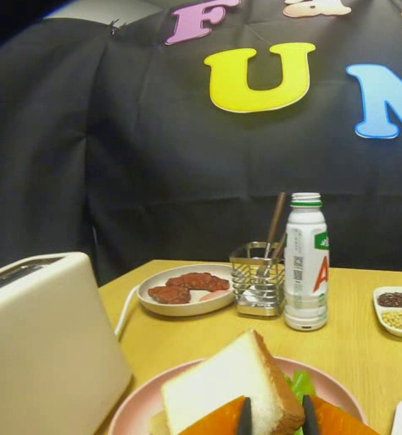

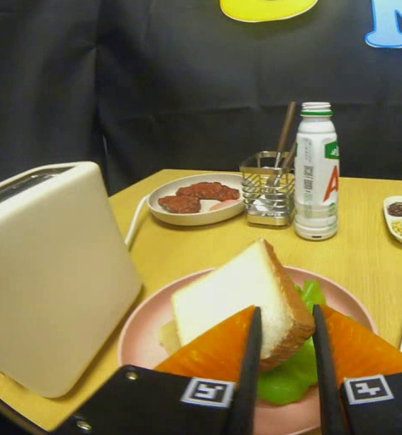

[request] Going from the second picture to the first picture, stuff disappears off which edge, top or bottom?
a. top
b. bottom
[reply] b
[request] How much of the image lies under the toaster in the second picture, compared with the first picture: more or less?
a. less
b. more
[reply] b
